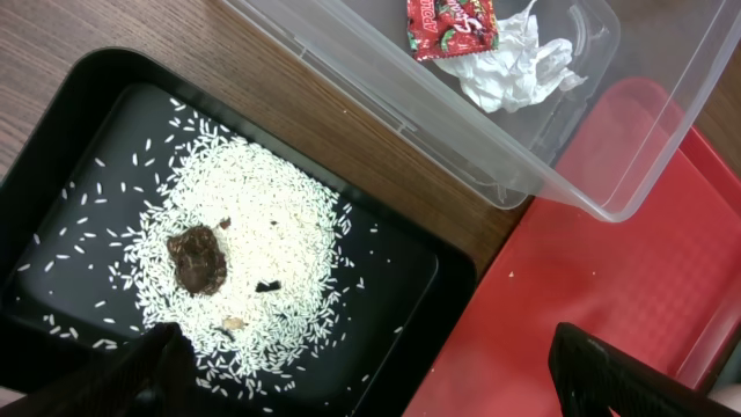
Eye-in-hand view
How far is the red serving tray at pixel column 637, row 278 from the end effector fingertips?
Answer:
374 millimetres.
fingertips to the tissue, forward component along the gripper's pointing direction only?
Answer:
188 millimetres.
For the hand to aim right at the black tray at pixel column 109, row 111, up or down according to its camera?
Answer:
Up.
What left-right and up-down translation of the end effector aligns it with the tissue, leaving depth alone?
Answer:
Right: 92 millimetres / up: 43 millimetres.
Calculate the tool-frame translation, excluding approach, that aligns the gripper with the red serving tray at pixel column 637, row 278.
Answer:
Right: 259 millimetres / down: 147 millimetres.
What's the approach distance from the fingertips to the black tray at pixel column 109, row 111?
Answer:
151 millimetres.
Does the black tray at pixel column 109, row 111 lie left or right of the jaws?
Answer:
Left.
